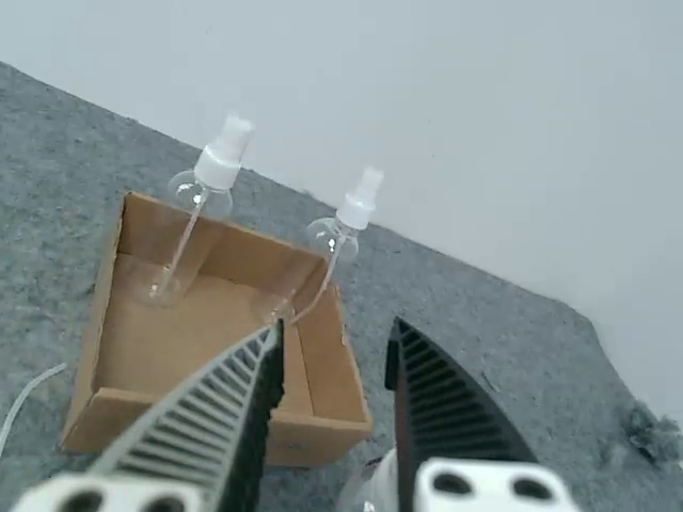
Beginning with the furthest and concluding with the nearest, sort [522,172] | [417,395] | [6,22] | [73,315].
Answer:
1. [522,172]
2. [6,22]
3. [73,315]
4. [417,395]

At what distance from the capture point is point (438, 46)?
1.802 ft

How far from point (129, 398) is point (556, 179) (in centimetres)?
63.0

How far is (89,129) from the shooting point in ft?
1.652

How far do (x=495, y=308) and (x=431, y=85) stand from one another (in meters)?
0.324

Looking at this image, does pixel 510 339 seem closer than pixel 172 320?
No

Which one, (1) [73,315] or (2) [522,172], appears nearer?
(1) [73,315]

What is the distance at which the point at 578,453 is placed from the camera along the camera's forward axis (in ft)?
1.825

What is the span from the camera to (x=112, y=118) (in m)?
0.533

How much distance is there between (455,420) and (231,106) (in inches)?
21.63

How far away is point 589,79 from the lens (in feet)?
1.934

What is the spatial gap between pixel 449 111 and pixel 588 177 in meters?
0.241

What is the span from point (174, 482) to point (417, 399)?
4.9 cm

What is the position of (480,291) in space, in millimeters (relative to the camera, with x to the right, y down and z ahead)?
(209, 45, 708)

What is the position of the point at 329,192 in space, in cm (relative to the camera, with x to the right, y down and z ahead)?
(-1.3, -9.5, 66.7)

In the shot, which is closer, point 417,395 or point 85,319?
point 417,395

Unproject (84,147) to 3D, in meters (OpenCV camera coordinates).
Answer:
(-0.254, -0.113, 0.484)

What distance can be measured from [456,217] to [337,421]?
1.524 feet

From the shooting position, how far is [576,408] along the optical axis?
0.625 metres

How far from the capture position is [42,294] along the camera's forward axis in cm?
34.5

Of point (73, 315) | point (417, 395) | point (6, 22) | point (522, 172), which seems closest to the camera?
point (417, 395)

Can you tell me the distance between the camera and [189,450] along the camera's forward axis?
0.274 ft

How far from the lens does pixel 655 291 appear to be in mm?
773
